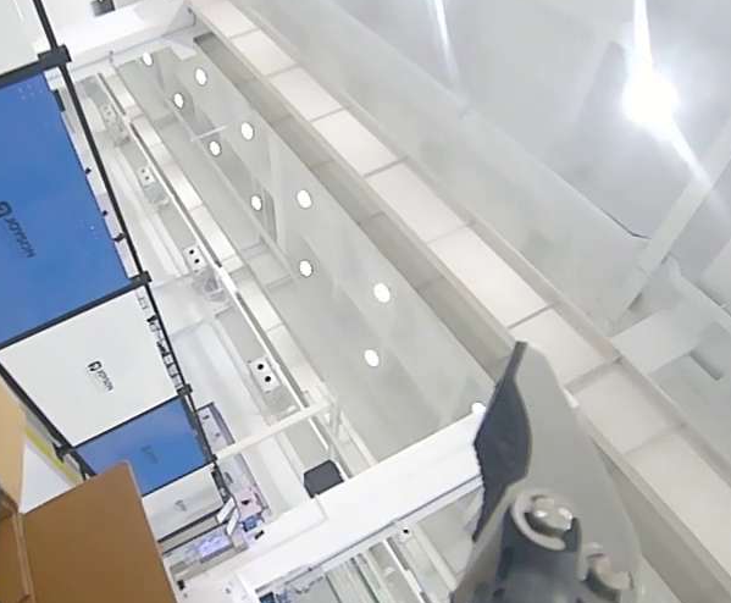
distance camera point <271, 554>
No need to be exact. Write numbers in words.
eighteen feet
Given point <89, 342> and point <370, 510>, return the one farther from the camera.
point <370, 510>
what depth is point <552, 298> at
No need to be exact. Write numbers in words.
nineteen feet
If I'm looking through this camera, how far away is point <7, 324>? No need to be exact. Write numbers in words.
ten feet
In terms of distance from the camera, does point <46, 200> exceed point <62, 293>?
no
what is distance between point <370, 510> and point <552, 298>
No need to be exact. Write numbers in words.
eight feet
